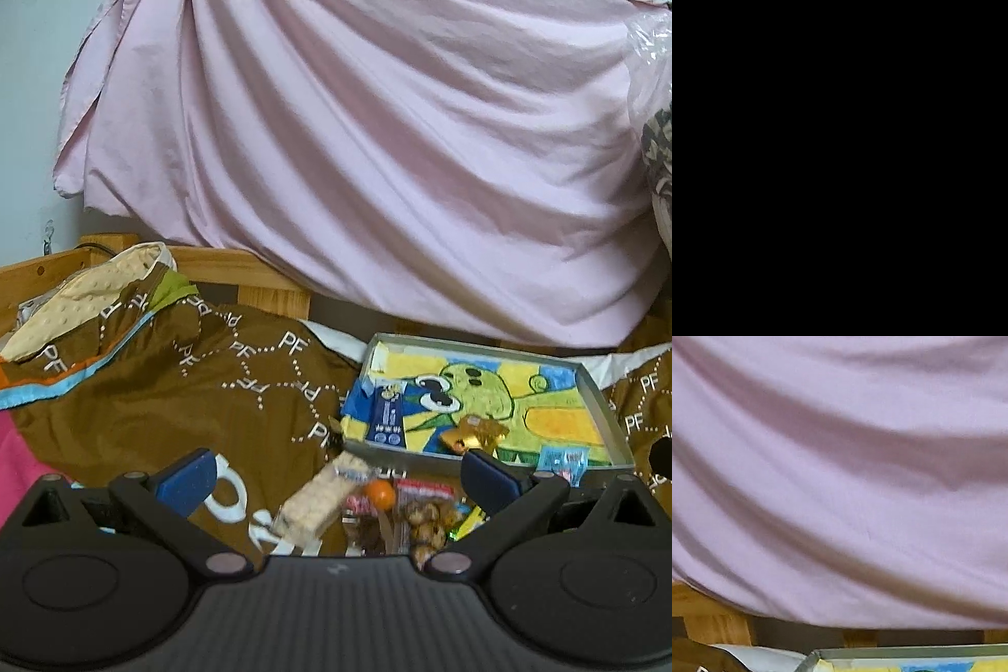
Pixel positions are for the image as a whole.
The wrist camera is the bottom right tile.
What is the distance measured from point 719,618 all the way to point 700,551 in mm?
105

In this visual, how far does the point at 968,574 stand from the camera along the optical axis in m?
0.420

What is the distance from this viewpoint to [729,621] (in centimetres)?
53.2

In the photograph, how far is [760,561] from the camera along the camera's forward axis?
495 millimetres

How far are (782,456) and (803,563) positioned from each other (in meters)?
0.145

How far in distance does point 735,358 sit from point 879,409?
0.223 metres

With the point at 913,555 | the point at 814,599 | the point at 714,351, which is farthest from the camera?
the point at 714,351

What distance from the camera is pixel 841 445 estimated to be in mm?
491

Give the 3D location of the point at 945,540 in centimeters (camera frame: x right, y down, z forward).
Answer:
(12.7, 4.3, 44.7)

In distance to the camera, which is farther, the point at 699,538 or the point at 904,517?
the point at 699,538

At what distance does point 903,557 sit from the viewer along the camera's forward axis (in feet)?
1.422

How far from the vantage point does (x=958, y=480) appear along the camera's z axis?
18.39 inches

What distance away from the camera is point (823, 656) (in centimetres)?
47.2

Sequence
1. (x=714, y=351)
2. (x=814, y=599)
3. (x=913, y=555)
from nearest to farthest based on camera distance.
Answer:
1. (x=913, y=555)
2. (x=814, y=599)
3. (x=714, y=351)

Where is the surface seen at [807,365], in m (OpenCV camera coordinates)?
(-0.047, -0.199, 0.516)

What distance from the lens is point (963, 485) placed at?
0.467m

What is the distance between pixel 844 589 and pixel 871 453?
0.577 feet

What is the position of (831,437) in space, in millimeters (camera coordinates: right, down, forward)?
(-12, -87, 491)

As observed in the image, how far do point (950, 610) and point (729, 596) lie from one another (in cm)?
29.5

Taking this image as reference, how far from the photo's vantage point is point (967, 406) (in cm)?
46.4

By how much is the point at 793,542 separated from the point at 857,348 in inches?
11.16

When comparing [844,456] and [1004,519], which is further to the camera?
[844,456]

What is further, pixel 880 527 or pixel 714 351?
pixel 714 351
